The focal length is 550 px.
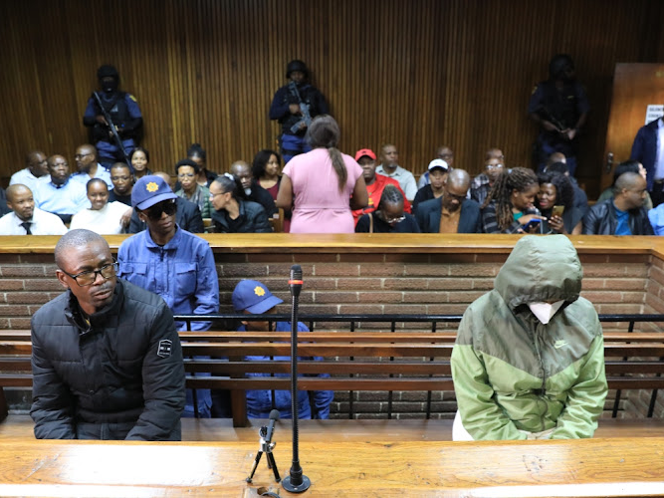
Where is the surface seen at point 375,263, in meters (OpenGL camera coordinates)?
(0.26, -0.09, -3.28)

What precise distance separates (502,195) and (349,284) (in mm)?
1484

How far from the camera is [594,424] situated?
1.86 meters

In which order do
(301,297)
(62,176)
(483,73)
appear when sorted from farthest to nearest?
(483,73) > (62,176) > (301,297)

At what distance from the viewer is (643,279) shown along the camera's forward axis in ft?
11.0

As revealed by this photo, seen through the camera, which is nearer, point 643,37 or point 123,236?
point 123,236

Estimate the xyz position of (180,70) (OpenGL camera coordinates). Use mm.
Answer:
(-2188, 2583, -7904)

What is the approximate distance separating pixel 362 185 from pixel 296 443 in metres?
2.65

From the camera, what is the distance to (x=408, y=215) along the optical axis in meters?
3.98

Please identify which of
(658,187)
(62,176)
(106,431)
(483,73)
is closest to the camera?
(106,431)

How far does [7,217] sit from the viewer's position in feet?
13.2

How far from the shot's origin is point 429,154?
27.4 ft

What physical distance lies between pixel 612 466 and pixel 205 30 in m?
7.77

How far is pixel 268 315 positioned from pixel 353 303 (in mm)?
816

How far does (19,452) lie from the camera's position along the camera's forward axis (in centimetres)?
136

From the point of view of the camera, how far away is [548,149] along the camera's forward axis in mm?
7679

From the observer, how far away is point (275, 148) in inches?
326

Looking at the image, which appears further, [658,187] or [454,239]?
[658,187]

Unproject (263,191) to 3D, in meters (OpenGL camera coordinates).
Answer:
(-0.62, 0.51, -4.91)

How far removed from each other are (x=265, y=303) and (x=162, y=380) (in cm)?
100

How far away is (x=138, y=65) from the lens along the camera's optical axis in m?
7.86

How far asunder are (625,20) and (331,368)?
24.8 ft

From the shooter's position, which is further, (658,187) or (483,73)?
(483,73)
